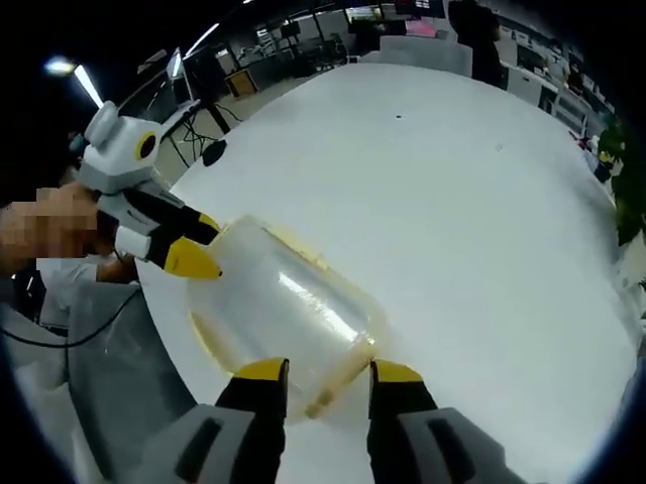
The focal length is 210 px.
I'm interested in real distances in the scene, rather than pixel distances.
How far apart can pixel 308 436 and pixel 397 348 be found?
12.4cm

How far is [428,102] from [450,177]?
29.5 centimetres

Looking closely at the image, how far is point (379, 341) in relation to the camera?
183mm

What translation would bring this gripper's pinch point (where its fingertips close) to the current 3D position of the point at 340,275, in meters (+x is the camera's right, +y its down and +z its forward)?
(0.006, -0.036, 0.096)

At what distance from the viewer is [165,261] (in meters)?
0.133

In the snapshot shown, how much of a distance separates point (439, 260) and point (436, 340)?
8.3cm

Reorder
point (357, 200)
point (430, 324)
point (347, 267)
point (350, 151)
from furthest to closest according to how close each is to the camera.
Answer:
point (350, 151), point (357, 200), point (347, 267), point (430, 324)

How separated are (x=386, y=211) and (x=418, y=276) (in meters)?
0.091

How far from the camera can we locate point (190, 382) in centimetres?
20.6

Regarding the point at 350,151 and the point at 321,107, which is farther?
the point at 321,107

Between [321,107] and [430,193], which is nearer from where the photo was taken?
[430,193]

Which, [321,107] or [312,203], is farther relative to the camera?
[321,107]

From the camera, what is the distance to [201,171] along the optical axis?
1.518 ft

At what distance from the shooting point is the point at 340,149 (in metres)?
0.331

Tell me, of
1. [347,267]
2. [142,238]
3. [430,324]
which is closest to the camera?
[142,238]

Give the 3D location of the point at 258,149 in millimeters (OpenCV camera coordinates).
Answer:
(-144, -240, 413)

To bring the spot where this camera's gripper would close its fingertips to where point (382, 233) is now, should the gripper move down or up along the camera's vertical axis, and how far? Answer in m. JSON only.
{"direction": "up", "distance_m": 0.083}

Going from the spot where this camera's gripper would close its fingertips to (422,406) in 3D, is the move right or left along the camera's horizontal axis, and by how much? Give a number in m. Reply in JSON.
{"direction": "right", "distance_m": 0.024}

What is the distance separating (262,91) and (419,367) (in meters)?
4.810

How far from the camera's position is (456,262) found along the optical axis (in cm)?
19.4

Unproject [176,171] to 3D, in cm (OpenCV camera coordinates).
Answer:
(-207.5, -120.7, 228.5)

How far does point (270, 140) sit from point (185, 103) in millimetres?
502

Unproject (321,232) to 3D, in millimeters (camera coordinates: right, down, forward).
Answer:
(-3, -31, 258)

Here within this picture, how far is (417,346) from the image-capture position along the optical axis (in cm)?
17.1

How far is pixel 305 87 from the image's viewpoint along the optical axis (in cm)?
59.7

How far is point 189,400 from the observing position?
0.205 m

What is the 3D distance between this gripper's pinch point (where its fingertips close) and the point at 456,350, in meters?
0.120
